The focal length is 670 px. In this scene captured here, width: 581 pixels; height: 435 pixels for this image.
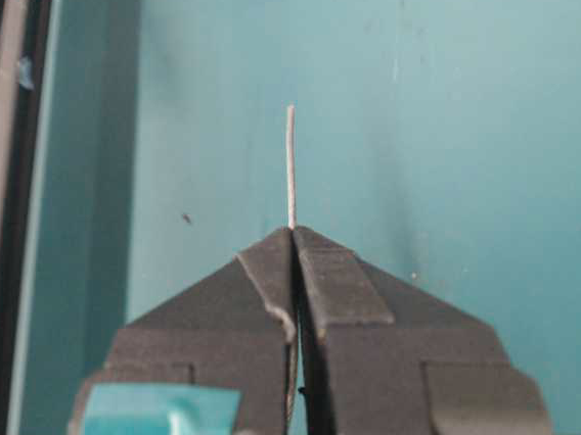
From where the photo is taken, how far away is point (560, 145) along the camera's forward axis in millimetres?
231

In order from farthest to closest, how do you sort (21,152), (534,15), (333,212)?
(534,15) > (333,212) > (21,152)

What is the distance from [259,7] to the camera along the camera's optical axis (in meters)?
0.256

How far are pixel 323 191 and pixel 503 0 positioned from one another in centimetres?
10.2

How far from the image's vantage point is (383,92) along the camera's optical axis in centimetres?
24.2

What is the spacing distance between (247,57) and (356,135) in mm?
52

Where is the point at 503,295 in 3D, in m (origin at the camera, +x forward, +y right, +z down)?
(0.216, 0.069, 0.025)

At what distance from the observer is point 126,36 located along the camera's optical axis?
254mm

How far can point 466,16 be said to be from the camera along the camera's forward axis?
25.0 cm

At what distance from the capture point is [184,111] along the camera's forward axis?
0.797 feet

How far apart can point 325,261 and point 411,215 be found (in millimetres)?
116

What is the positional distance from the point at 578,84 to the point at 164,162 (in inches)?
5.90

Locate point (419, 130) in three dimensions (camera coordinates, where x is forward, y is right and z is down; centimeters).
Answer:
(23.6, 4.6, -3.1)

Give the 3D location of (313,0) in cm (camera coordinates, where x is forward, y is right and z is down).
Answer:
(25.6, 0.9, -8.3)

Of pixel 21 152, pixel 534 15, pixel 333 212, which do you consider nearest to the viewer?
pixel 21 152

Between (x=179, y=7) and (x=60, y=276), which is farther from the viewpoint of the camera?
(x=179, y=7)

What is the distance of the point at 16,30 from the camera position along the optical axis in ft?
0.697

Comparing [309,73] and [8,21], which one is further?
[309,73]

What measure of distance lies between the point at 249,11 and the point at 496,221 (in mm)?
121

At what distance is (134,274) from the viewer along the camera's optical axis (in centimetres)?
22.3

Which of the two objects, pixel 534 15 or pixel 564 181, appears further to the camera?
pixel 534 15

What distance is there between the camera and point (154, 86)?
0.809 ft

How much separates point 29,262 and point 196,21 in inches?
4.31
